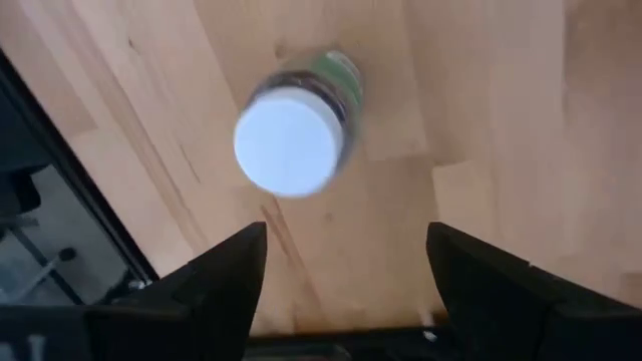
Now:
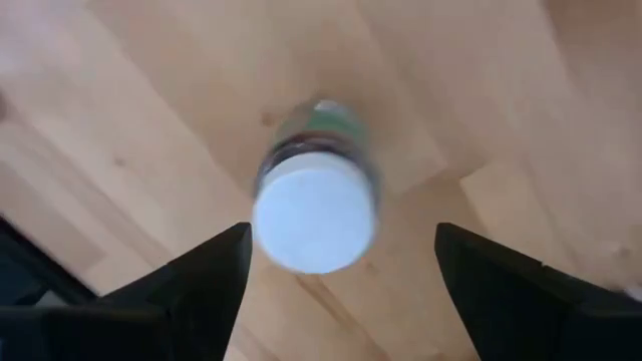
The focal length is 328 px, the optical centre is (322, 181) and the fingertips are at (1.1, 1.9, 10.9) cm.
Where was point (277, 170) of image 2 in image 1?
[268, 95]
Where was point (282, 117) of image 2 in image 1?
[293, 53]
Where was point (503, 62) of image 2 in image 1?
[508, 72]
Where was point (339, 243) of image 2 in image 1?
[299, 174]
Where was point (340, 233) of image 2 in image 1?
[303, 166]
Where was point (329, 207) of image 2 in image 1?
[300, 141]
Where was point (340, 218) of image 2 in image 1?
[306, 153]
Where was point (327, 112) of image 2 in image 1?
[335, 62]
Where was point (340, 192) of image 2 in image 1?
[313, 131]
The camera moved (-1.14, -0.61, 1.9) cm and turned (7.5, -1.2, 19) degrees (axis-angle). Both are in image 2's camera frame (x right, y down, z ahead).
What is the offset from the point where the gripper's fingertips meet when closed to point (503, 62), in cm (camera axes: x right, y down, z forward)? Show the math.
Same point in image 1: (508, 72)
Lens distortion: small
Without the rotation = (508, 72) rotated by (-7.5, 1.2, -19) degrees = (471, 63)
Disparity in x = 471 - 503 = -32 px
Pixels from centre = 471 - 322 = 149 px
Depth = (focal length * move right - pixels from centre * move ahead) / disparity = (328 * (-1.14) - 149 * 1.9) / (-32) = (-373.92 - 283.1) / (-32) = -657.02 / (-32) = 20.5 cm
Right of the camera = (x - centre x) * depth / focal length = (503 - 322) * 20.5 / 328 = 11.3 cm
Down from the camera = (y - centre y) * depth / focal length = (62 - 181) * 20.5 / 328 = -7.4 cm
Offset = (right, down, depth) - fingertips = (11.3, -7.4, 20.5) - (1.1, 1.9, 10.9) = (10.2, -9.3, 9.6) cm
Between the fingers? no
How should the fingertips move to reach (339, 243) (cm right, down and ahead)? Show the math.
Same point in image 1: (299, 174)
Lens distortion: small
Without the rotation = (299, 174) rotated by (-7.5, 1.2, -19) degrees = (312, 223)
Disparity in x = 312 - 339 = -27 px
Pixels from centre = 312 - 322 = -10 px
Depth = (focal length * move right - pixels from centre * move ahead) / disparity = (328 * (-1.14) - (-10) * 1.9) / (-27) = (-373.92 - (-19)) / (-27) = -354.92 / (-27) = 13.1 cm
Right of the camera = (x - centre x) * depth / focal length = (339 - 322) * 13.1 / 328 = 0.7 cm
Down from the camera = (y - centre y) * depth / focal length = (243 - 181) * 13.1 / 328 = 2.5 cm
Offset = (right, down, depth) - fingertips = (0.7, 2.5, 13.1) - (1.1, 1.9, 10.9) = (-0.4, 0.6, 2.2) cm
Between the fingers? no
